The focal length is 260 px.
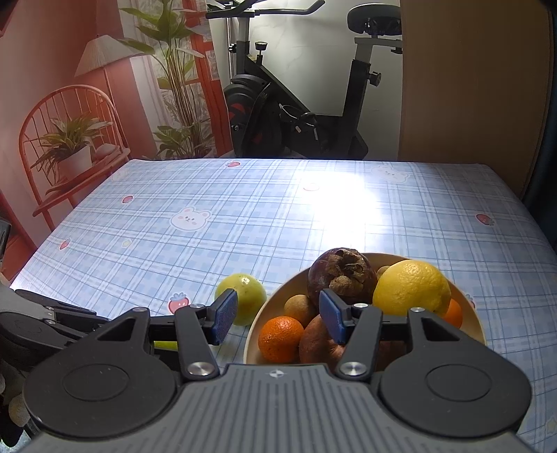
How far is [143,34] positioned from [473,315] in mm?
1208

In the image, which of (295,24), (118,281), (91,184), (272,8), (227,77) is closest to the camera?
(118,281)

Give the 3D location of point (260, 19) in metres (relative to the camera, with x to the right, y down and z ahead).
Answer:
(-0.082, -1.161, 1.098)

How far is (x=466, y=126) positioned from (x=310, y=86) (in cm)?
102.0

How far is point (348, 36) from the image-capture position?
3.069 feet

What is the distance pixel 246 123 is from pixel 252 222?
1.04 metres

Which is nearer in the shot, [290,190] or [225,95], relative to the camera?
[290,190]

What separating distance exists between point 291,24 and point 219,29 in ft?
1.49

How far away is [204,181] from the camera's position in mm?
460

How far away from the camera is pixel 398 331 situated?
85mm

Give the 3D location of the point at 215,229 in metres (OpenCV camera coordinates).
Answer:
(-0.080, -0.001, 0.348)

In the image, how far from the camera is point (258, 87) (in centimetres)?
108.0

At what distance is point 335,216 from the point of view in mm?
335

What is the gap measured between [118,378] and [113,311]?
0.27 meters

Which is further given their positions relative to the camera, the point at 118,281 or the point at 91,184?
the point at 91,184

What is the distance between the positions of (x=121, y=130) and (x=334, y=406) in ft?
3.55

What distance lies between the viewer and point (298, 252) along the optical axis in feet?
0.97

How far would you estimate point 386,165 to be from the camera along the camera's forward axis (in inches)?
16.75

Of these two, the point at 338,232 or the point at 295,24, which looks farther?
the point at 295,24

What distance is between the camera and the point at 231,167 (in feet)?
1.60

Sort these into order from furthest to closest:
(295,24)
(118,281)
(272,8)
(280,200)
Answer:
1. (295,24)
2. (272,8)
3. (280,200)
4. (118,281)

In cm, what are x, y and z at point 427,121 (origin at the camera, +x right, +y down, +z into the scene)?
(32.2, -23.0, 45.1)

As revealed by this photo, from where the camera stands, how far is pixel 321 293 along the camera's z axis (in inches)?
5.00
